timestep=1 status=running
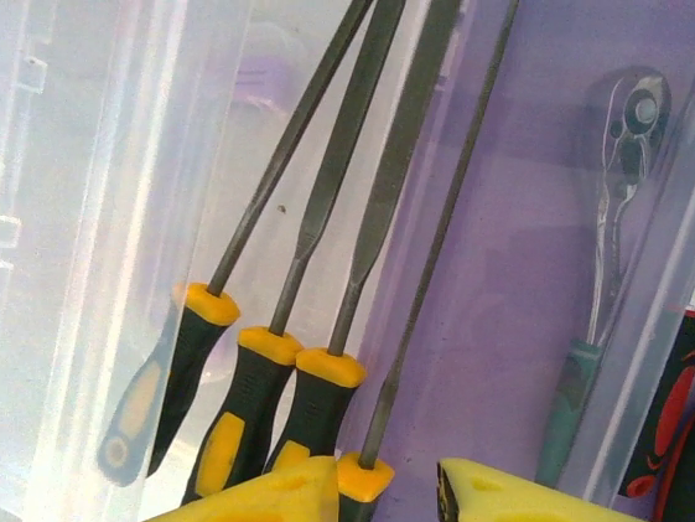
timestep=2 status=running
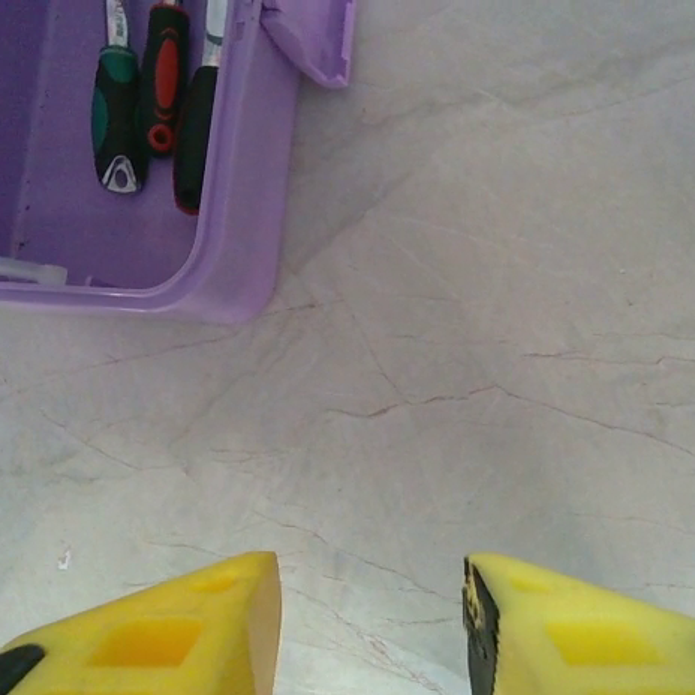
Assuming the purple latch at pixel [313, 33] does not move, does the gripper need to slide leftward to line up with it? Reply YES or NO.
YES
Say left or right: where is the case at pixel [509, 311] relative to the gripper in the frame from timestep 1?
right
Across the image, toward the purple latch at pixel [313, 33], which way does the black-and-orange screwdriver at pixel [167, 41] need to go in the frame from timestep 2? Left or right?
right
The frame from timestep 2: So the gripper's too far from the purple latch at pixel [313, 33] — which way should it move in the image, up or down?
up
